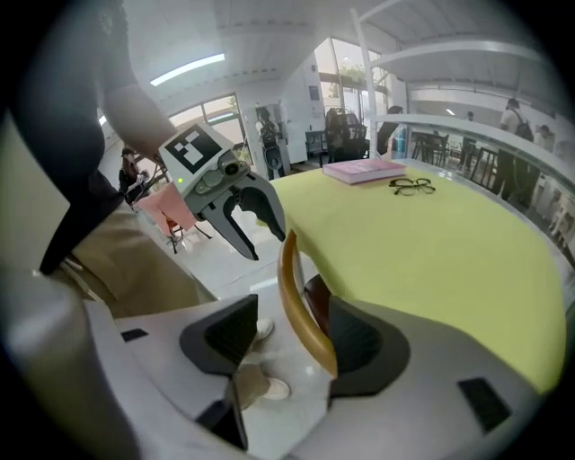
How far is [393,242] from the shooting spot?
6.40 inches

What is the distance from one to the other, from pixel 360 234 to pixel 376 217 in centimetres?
5.7

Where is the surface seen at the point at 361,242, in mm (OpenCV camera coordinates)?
(99, 15, 176)

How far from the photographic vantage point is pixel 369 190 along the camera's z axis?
0.966 feet

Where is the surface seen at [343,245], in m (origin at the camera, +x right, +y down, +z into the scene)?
(0.073, 0.020, 0.178)

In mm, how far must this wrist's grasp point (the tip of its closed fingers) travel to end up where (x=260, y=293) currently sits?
974

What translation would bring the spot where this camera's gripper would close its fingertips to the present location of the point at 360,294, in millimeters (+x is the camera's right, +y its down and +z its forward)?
(79, 11, 16)

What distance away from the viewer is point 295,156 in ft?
11.192

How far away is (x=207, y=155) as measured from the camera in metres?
0.145

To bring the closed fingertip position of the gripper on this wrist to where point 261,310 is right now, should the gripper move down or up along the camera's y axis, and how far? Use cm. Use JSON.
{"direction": "down", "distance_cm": 49.4}

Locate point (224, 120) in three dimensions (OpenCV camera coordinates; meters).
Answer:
(-1.857, -3.110, 2.986)

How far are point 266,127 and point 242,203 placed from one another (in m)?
2.670

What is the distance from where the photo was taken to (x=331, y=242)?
0.187m

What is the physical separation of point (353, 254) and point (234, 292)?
1.100 m

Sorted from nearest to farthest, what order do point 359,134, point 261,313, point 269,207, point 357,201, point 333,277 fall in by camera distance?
point 333,277 → point 269,207 → point 357,201 → point 261,313 → point 359,134

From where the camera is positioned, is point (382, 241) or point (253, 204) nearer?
point (382, 241)

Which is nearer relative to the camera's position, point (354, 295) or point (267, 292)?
point (354, 295)

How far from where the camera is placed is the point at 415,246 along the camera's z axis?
14.6cm

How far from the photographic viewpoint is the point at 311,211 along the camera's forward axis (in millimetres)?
261

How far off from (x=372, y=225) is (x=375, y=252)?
0.058 metres

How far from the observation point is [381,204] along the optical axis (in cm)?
23.9

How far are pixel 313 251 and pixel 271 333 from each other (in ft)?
2.670

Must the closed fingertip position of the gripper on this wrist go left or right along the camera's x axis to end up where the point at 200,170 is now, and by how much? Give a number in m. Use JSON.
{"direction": "left", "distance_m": 0.103}

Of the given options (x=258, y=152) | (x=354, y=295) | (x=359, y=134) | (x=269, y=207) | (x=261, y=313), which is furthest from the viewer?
(x=258, y=152)

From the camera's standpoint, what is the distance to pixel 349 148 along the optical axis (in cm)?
143.5

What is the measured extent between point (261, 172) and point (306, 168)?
124.1cm
